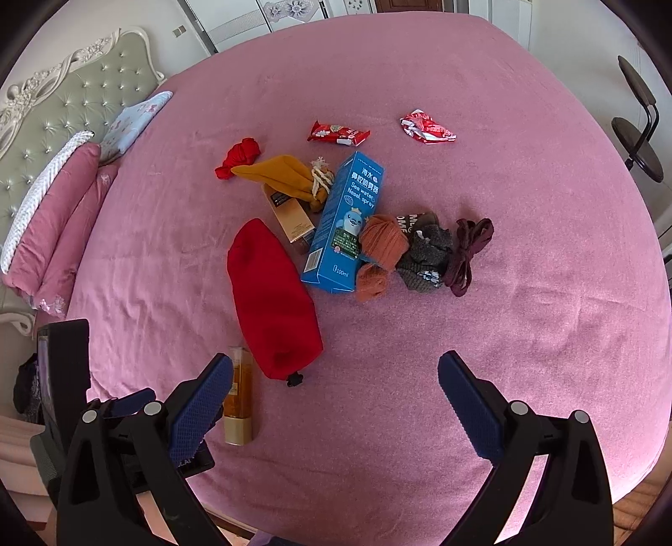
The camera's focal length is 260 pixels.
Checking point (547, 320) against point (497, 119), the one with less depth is point (547, 320).
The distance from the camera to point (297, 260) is 0.32 m.
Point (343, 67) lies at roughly 0.49 m from the camera.
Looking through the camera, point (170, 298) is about 0.37 m away.
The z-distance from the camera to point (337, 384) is 0.26 m.
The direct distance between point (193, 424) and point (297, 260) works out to 0.26 m.
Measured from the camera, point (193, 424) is 0.07 m away.
